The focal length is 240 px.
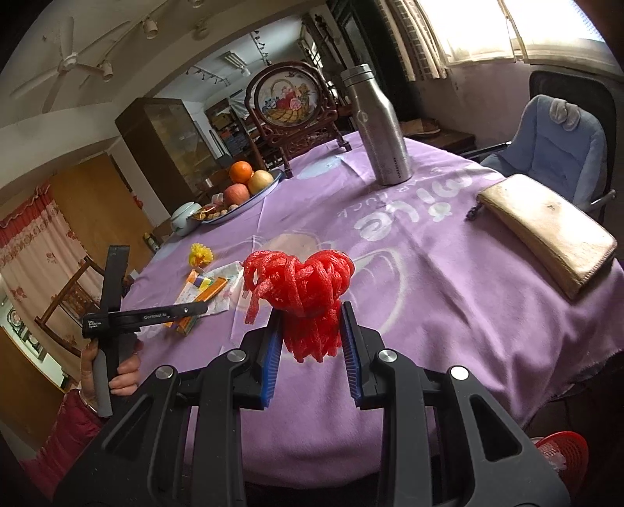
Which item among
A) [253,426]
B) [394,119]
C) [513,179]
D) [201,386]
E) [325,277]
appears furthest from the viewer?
[394,119]

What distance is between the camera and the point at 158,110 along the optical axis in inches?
82.17

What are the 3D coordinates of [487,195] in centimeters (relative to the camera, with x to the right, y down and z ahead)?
(19.6, -6.1, 21.3)

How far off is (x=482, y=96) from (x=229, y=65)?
160.97 inches

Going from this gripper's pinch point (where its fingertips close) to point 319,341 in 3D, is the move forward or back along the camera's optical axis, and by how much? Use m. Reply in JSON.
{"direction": "back", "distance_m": 0.021}

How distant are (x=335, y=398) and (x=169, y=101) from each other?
12.000 ft

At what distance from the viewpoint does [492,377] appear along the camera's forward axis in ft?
0.335

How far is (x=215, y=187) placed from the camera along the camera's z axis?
7.174 ft

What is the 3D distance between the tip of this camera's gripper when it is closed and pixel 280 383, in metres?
0.092

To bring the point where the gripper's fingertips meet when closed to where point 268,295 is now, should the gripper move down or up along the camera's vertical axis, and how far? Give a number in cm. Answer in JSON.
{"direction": "up", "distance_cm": 1.9}

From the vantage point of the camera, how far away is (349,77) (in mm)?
305

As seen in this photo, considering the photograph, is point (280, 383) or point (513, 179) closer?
point (280, 383)

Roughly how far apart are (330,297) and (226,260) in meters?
0.382

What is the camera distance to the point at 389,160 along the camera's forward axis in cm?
36.1

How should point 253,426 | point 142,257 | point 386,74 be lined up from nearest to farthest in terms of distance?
point 253,426 < point 386,74 < point 142,257

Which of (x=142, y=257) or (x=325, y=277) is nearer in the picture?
(x=325, y=277)

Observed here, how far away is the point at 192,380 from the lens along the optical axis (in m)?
0.065

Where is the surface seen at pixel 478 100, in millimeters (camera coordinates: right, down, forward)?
(872, -785, 853)

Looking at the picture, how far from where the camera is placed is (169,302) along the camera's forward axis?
41.1 cm

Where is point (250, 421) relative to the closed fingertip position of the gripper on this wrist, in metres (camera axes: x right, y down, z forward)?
(-0.052, 0.101, 0.022)

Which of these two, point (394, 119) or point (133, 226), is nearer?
point (394, 119)

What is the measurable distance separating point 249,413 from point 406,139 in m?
0.627

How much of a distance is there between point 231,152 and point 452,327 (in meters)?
5.710

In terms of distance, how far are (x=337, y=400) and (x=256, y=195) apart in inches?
22.90

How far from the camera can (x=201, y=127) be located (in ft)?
13.268

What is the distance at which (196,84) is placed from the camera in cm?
302.5

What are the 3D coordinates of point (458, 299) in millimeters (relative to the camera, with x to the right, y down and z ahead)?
(116, 40, 165)
